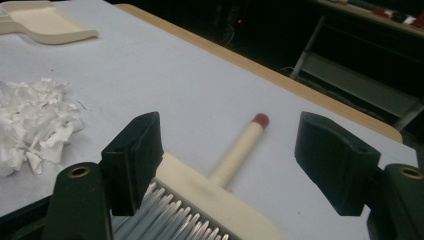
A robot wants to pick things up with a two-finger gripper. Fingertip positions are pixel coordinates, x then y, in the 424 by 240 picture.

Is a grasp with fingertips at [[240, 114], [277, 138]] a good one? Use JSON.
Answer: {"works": true}

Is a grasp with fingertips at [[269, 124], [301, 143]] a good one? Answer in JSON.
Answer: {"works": false, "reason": "finger_hits_object"}

